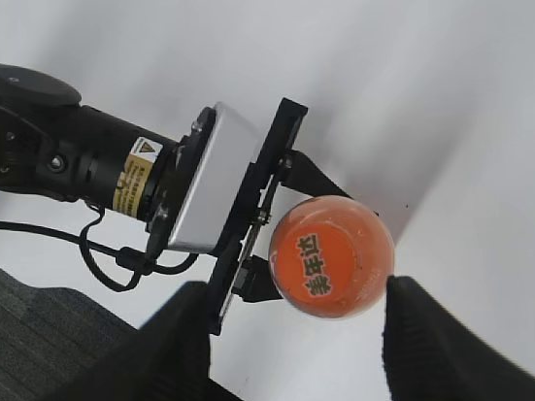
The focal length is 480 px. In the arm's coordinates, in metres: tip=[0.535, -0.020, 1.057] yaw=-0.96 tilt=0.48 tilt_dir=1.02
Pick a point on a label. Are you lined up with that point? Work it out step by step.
Label: at (146, 150)
Going straight down, the gripper lands at: (325, 285)
Offset right in the picture ≈ -0.123 m
Offset up in the picture ≈ 0.068 m
Picture right, in the arm's axes = (cos(yaw), sin(yaw)) = (cos(-0.96), sin(-0.96)) = (0.574, -0.819)
Picture up, in the arm's axes = (-sin(yaw), cos(yaw)) = (0.819, 0.574)
Move = offset right · picture right + offset up · picture up = -0.123 · (0.574, -0.819) + 0.068 · (0.819, 0.574) = (-0.015, 0.140) m
New position = tip + move = (0.535, -0.020) + (-0.015, 0.140) = (0.520, 0.120) m
Length of the move = √((-0.015)² + 0.140²) = 0.141 m
Lined up (within 0.02 m)? 0.141 ≥ 0.02, so no
